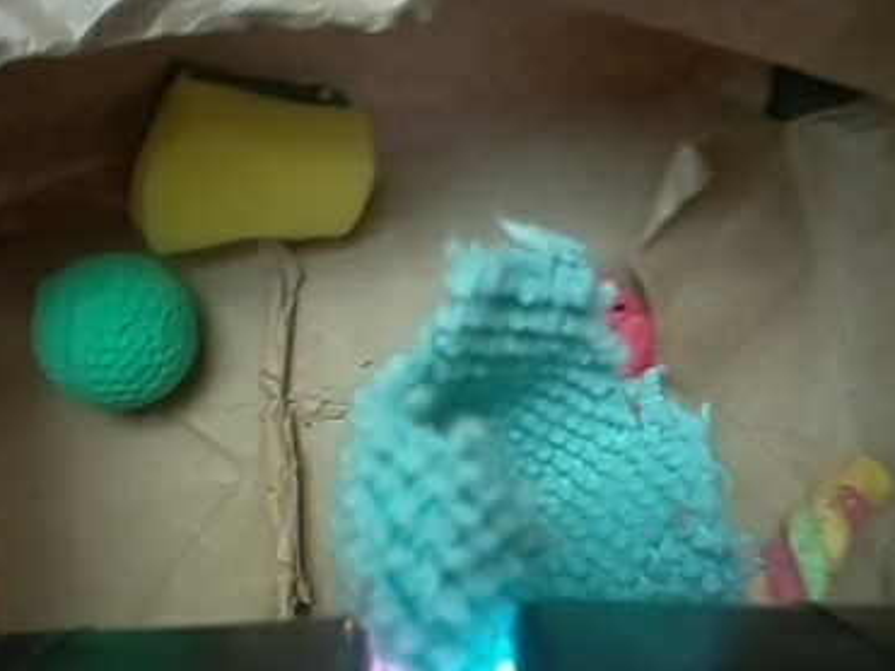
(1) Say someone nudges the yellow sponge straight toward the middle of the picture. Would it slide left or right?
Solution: right
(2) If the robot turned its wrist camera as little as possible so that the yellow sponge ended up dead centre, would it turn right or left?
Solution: left
